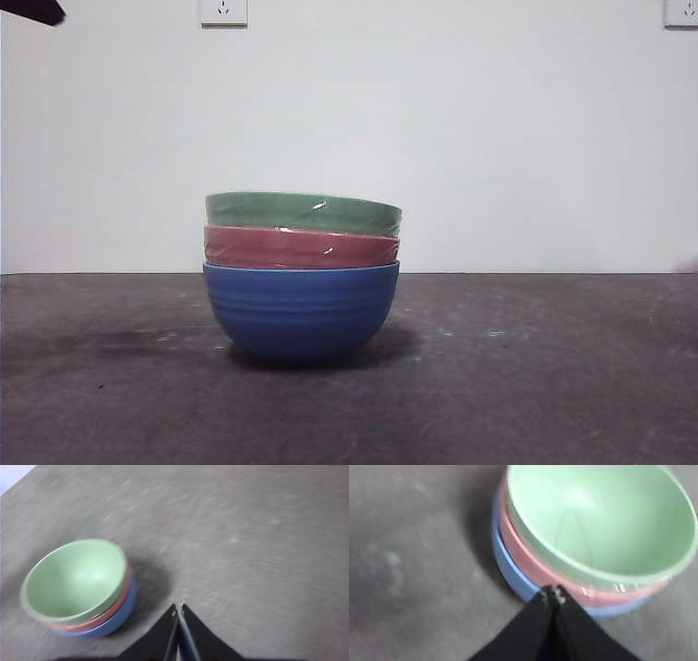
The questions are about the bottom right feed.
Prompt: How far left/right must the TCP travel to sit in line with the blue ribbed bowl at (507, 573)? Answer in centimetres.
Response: left 3.4 cm

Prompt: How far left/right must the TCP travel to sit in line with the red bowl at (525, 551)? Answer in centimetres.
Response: left 1.9 cm

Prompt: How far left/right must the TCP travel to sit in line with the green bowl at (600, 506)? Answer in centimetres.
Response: right 4.5 cm

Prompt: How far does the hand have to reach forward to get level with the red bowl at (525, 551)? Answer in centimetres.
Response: 15.9 cm

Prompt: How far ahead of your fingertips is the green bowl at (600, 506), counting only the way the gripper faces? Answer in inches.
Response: 10.8 in

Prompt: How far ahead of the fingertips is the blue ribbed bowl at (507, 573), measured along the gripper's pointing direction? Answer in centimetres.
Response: 18.0 cm

